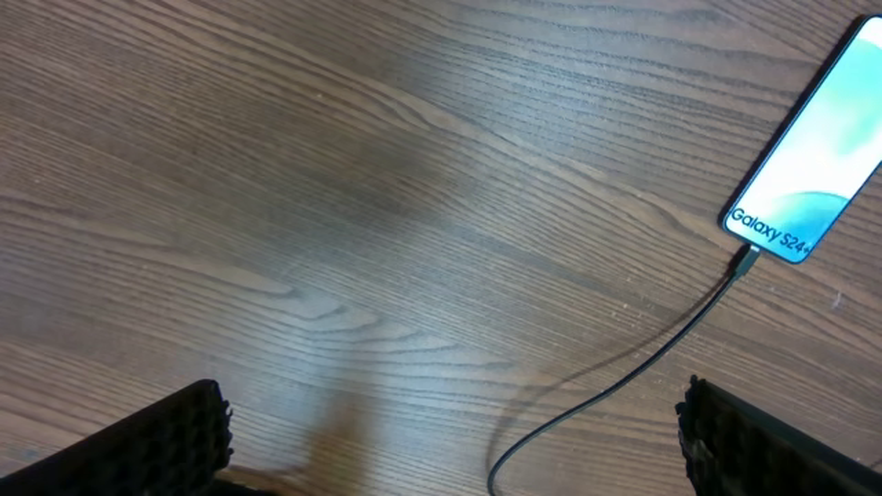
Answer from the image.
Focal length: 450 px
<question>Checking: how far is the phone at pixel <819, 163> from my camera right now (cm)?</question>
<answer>31 centimeters</answer>
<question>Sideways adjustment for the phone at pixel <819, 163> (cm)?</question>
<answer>right by 26 centimeters</answer>
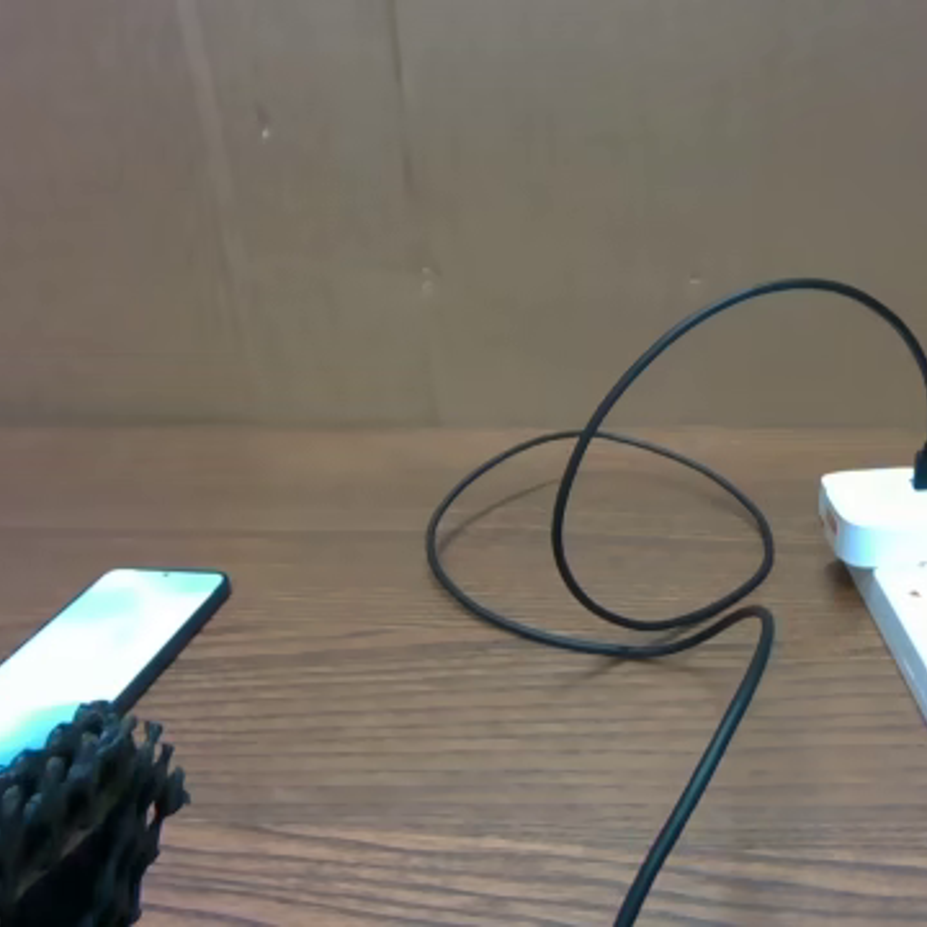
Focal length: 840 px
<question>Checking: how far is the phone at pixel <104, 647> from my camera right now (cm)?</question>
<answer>40 centimeters</answer>
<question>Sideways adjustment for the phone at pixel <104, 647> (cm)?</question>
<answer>left by 23 centimeters</answer>
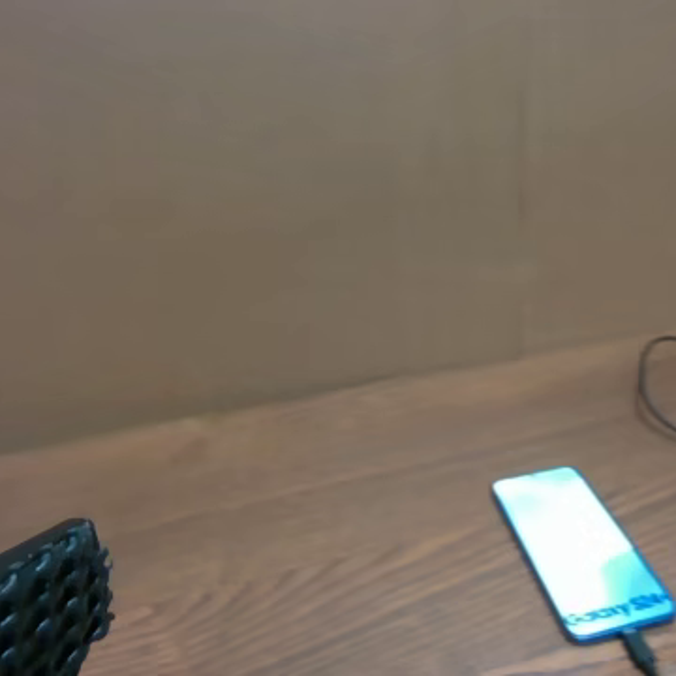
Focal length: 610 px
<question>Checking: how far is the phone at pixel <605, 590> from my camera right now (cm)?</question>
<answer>40 centimeters</answer>
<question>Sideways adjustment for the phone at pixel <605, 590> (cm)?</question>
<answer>right by 14 centimeters</answer>
